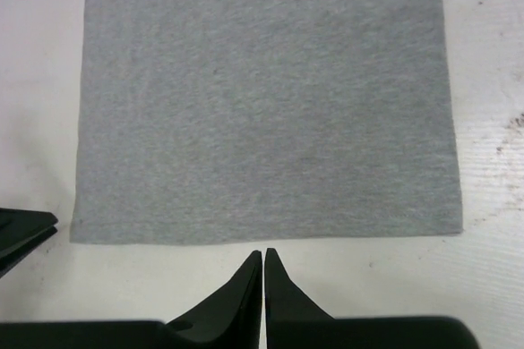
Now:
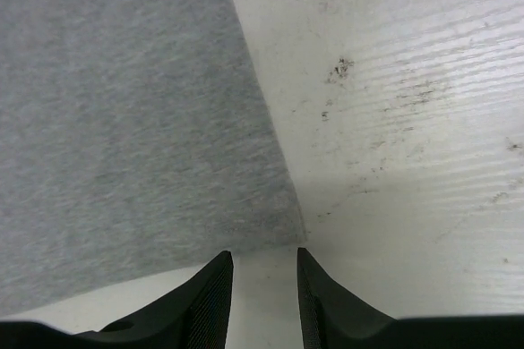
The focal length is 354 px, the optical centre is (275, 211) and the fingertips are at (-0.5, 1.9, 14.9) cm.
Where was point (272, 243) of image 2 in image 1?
[435, 230]
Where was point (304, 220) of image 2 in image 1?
[463, 220]
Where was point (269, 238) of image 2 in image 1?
[433, 226]
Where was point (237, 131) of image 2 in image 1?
[427, 147]
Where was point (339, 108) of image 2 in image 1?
[513, 147]
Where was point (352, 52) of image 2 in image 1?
out of view
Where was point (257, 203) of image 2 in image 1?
[428, 200]
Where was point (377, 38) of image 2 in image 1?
out of view
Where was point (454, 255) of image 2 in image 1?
out of view
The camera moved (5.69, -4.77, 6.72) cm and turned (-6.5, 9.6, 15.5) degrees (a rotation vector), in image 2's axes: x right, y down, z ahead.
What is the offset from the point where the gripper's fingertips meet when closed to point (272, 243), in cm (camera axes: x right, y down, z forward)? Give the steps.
Match in image 1: (435, 230)
Lens distortion: small
With the camera's turn undone = (435, 230) rotated by (6.5, -9.6, -15.5) degrees = (363, 157)
Disparity in x = 363 - 272 = 91 px
Pixels from centre = 363 - 275 = 88 px
Depth = (focal length * move right - pixels from centre * move ahead) / disparity = (354 * 5.69 - 88 * 6.72) / 91 = (2014.26 - 591.36) / 91 = 1422.9 / 91 = 15.6 cm
Right of the camera = (x - centre x) * depth / focal length = (272 - 275) * 15.6 / 354 = -0.1 cm
Down from the camera = (y - centre y) * depth / focal length = (243 - 211) * 15.6 / 354 = 1.4 cm
From the fingertips = (right, down, depth) - fingertips = (-0.1, 1.4, 15.6) - (-0.5, 1.9, 14.9) = (0.4, -0.5, 0.7) cm
If I closed now, would that point be between the fingertips? maybe
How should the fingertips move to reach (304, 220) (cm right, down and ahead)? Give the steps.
Match in image 1: (463, 220)
Lens distortion: small
With the camera's turn undone = (463, 220) rotated by (6.5, -9.6, -15.5) degrees = (385, 141)
Disparity in x = 385 - 304 = 81 px
Pixels from centre = 385 - 275 = 110 px
Depth = (focal length * move right - pixels from centre * move ahead) / disparity = (354 * 5.69 - 110 * 6.72) / 81 = (2014.26 - 739.2) / 81 = 1275.06 / 81 = 15.7 cm
Right of the camera = (x - centre x) * depth / focal length = (304 - 275) * 15.7 / 354 = 1.3 cm
Down from the camera = (y - centre y) * depth / focal length = (220 - 211) * 15.7 / 354 = 0.4 cm
From the fingertips = (right, down, depth) - fingertips = (1.3, 0.4, 15.7) - (-0.5, 1.9, 14.9) = (1.8, -1.5, 0.8) cm
If I closed now, would that point be between the fingertips? no
